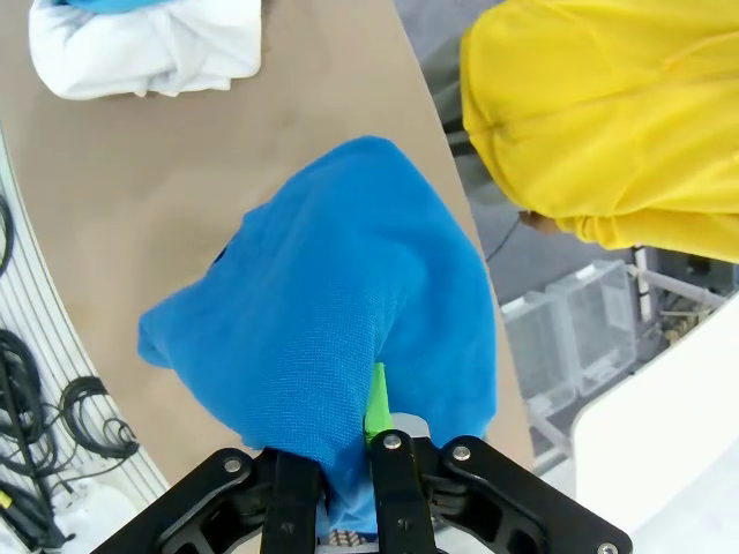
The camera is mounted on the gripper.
The camera sees the surface at (68, 259) at a depth of 48 centimetres.
Looking through the camera, the surface at (658, 335) is about 190 centimetres away.
From where the picture was taken, the surface at (706, 266) is about 152 centimetres away.
Taking the surface at (31, 369) as the reference, the surface at (523, 394) is farther away by 112 centimetres.
The surface at (10, 362) sits 58 centimetres from the camera.
The camera's distance to the surface at (651, 97) comes out to 35 centimetres.
